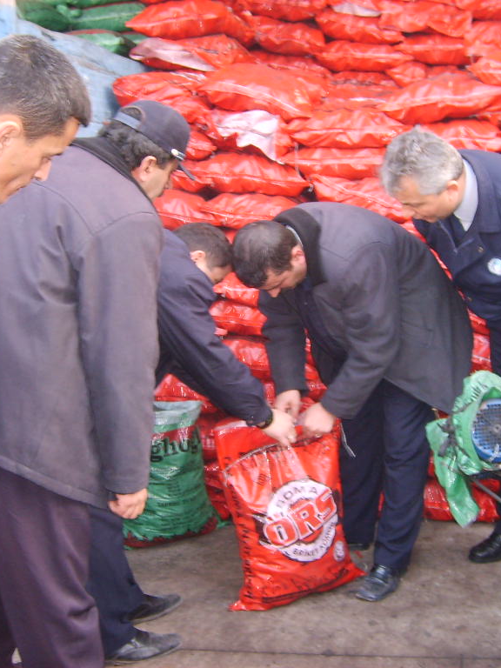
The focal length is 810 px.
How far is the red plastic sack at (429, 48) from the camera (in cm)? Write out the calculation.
Endpoints: (397, 48), (467, 48)
Physical size: about 30.4 cm
Apparent size = 467 - 397 = 70 px
Depth = focal length * physical size / apparent size = 810 * 30.4 / 70 = 351.8 cm
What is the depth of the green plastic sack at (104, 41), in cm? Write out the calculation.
Endpoints: (72, 32), (127, 55)
Physical size: about 26.9 cm
Apparent size = sqrt((127 - 72)^2 + (55 - 32)^2) = 60 px
Depth = focal length * physical size / apparent size = 810 * 26.9 / 60 = 363.1 cm
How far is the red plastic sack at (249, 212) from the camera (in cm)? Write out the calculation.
Endpoints: (205, 203), (297, 205)
Physical size: about 37.5 cm
Apparent size = sqrt((297 - 205)^2 + (205 - 203)^2) = 92 px
Depth = focal length * physical size / apparent size = 810 * 37.5 / 92 = 330.2 cm
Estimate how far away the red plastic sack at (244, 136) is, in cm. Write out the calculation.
Endpoints: (206, 121), (293, 142)
Physical size: about 36.4 cm
Apparent size = sqrt((293 - 206)^2 + (142 - 121)^2) = 89 px
Depth = focal length * physical size / apparent size = 810 * 36.4 / 89 = 331.3 cm
